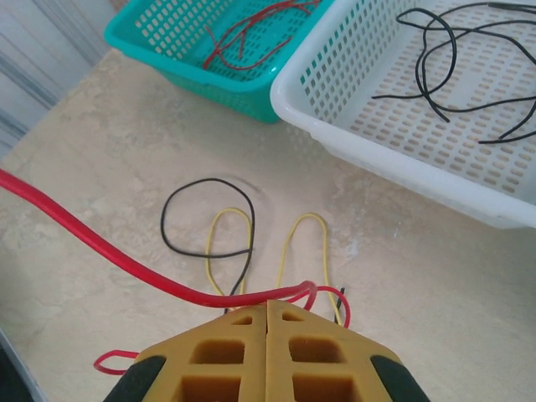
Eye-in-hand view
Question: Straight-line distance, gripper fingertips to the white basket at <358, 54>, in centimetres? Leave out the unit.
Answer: 34.3

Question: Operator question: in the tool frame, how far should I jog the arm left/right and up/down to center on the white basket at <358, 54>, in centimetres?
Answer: 9.6 right, 5.2 up

